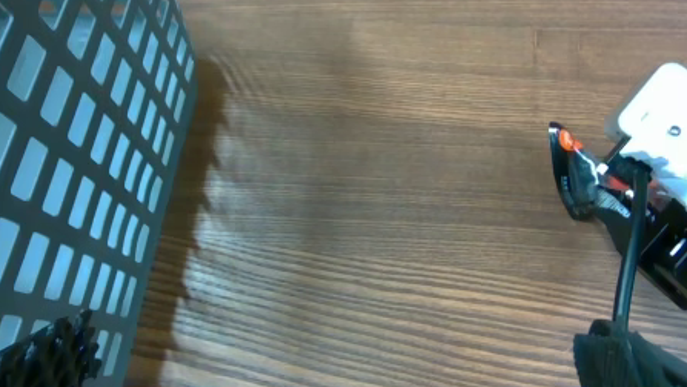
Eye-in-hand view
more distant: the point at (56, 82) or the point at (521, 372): The point at (521, 372).
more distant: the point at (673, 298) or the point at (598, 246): The point at (598, 246).
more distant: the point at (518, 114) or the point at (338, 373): The point at (518, 114).
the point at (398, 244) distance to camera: 382 mm.
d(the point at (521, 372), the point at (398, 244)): 120 mm.
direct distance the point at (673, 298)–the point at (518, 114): 177 mm.
